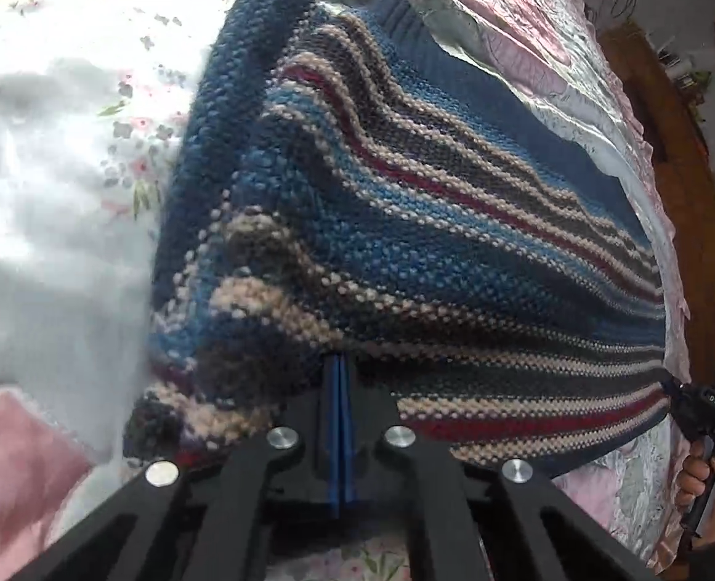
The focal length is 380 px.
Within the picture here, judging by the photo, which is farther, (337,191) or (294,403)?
(337,191)

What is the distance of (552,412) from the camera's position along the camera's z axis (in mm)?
171

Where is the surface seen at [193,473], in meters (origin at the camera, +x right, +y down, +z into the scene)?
(-0.035, 0.040, 0.070)

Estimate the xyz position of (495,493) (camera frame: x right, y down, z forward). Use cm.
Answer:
(2.9, 4.2, 6.6)

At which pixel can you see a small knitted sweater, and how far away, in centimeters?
(391, 238), 12.6 centimeters

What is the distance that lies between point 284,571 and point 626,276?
0.287 metres

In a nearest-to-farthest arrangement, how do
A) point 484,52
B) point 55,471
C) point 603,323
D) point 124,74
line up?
1. point 55,471
2. point 124,74
3. point 603,323
4. point 484,52

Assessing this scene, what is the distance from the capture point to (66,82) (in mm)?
77

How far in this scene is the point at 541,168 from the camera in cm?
22.0

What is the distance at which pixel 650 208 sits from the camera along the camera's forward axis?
46.9cm

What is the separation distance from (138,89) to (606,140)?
1.642 ft

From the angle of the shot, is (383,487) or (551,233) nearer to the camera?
(383,487)

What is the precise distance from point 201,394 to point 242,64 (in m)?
0.109

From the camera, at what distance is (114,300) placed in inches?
3.20

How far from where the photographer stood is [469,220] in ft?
0.499

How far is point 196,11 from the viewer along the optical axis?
119 mm

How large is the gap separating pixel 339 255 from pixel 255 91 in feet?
0.214

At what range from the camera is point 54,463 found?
60mm
